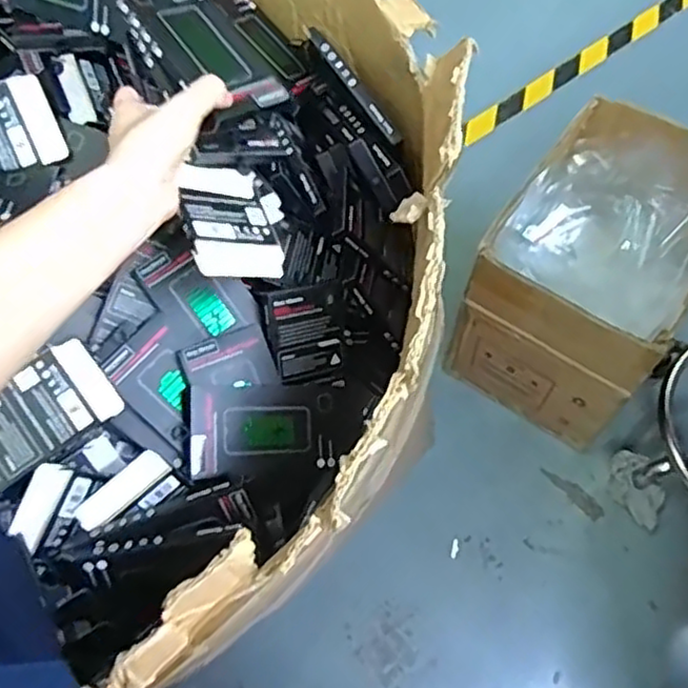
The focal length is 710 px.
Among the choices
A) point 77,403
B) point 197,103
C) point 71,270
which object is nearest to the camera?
point 71,270

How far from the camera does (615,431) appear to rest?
3.492 feet

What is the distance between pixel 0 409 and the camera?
558 millimetres

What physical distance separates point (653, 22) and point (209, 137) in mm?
1240

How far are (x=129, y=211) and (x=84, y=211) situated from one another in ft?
0.100

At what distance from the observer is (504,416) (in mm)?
1077

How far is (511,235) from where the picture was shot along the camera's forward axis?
96.0 centimetres

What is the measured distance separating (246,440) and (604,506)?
628 mm

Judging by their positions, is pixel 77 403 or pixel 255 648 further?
pixel 255 648

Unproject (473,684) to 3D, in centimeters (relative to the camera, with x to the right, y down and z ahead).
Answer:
(16.7, 43.7, 92.8)

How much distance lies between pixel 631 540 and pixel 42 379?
80.5 cm

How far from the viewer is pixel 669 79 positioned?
1.357 metres

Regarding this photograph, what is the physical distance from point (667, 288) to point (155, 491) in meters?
0.720

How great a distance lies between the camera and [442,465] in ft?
3.378

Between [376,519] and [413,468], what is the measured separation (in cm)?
8.9

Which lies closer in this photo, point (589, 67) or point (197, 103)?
point (197, 103)

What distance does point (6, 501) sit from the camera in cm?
53.7

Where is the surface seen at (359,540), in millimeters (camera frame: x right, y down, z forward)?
(21, 273, 1001)

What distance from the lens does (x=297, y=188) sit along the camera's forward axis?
688 mm

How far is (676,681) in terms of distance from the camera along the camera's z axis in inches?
36.35

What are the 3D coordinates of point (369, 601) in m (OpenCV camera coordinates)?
(0.035, 0.346, 0.969)

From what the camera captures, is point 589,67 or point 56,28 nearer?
point 56,28

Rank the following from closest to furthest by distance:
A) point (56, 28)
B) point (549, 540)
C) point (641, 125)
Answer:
1. point (56, 28)
2. point (641, 125)
3. point (549, 540)
